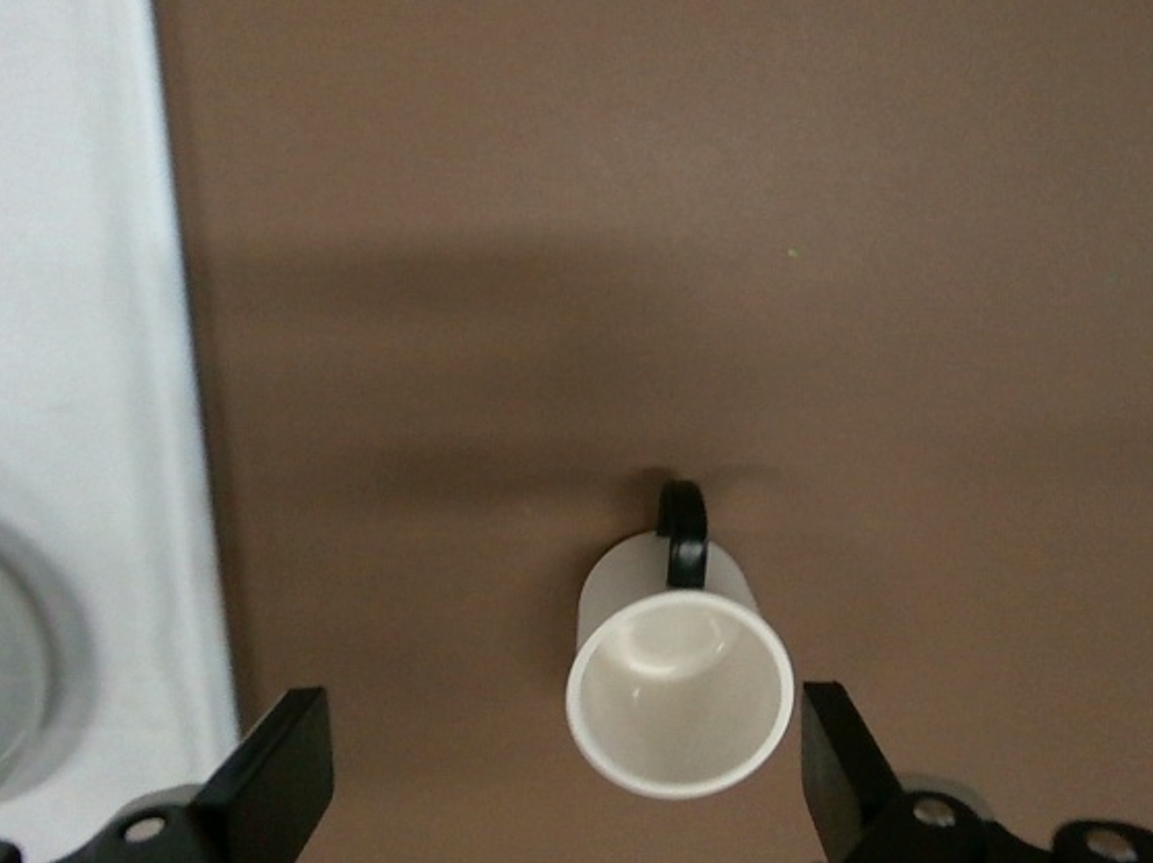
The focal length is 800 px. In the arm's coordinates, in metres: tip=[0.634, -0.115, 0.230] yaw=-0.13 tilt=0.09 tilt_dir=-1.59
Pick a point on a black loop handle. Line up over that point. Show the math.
Black loop handle: pixel (680, 496)
Spot straight below the gripper: (586, 431)
Error right in the image ≈ 0.043 m
Error up in the image ≈ -0.023 m
Image right, in the arm's axes = (cos(yaw), sin(yaw)) = (cos(-0.13), sin(-0.13)) = (0.992, -0.130)
Image up, in the arm's axes = (-sin(yaw), cos(yaw)) = (0.130, 0.992)
Move = error right × image right + error up × image up = 0.043 × (0.992, -0.130) + (-0.023) × (0.130, 0.992) = (0.040, -0.028) m
Target = tip + move = (0.634, -0.115) + (0.040, -0.028) = (0.674, -0.143) m
Length of the move = √(0.040² + (-0.028)²) = 0.049 m
Already lined up (within 0.02 m)? 0.049 ≥ 0.02, so no
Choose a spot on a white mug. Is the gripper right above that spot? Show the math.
White mug: pixel (680, 682)
Spot straight below the gripper: (586, 431)
Error right in the image ≈ 0.046 m
Error up in the image ≈ -0.135 m
Image right, in the arm's axes = (cos(yaw), sin(yaw)) = (cos(-0.13), sin(-0.13)) = (0.992, -0.130)
Image up, in the arm's axes = (-sin(yaw), cos(yaw)) = (0.130, 0.992)
Move = error right × image right + error up × image up = 0.046 × (0.992, -0.130) + (-0.135) × (0.130, 0.992) = (0.028, -0.140) m
Target = tip + move = (0.634, -0.115) + (0.028, -0.140) = (0.662, -0.255) m
Length of the move = √(0.028² + (-0.140)²) = 0.143 m
Lined up (within 0.02 m)? 0.143 ≥ 0.02, so no
